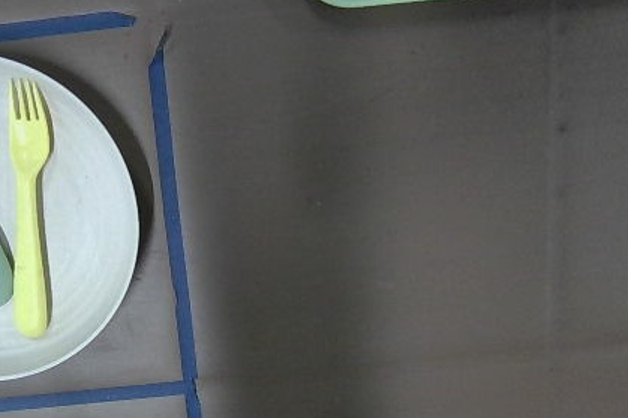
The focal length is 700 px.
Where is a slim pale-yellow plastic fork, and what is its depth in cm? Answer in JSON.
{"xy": [30, 131], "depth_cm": 41.7}
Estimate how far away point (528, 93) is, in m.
0.421
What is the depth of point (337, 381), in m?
0.461
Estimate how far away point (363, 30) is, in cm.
41.2
